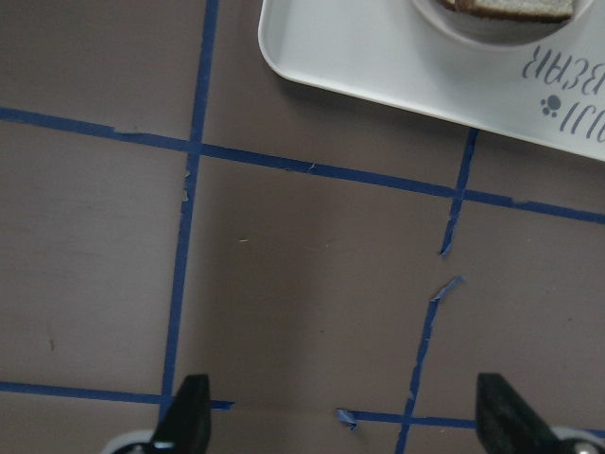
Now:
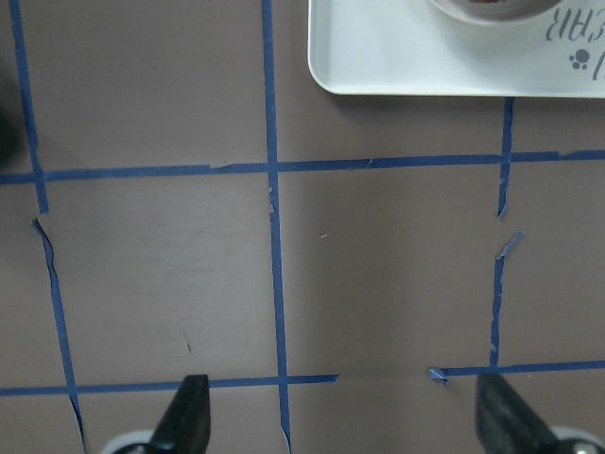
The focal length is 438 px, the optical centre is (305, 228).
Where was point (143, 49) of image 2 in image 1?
out of view
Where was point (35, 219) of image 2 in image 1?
out of view
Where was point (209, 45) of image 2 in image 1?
out of view
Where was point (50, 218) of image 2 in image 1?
out of view
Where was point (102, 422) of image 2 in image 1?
out of view
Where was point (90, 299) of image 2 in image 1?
out of view
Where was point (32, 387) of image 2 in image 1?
out of view
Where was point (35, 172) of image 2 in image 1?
out of view
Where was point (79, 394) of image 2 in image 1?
out of view
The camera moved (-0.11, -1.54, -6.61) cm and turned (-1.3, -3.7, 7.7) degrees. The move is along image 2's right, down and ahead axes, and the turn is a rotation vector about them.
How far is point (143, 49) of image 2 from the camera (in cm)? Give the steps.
Same point in image 1: out of view, so can't triangulate
Depth by eye ≈ 42.6 cm
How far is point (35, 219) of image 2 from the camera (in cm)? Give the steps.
Same point in image 1: out of view, so can't triangulate
Depth by eye ≈ 45.9 cm
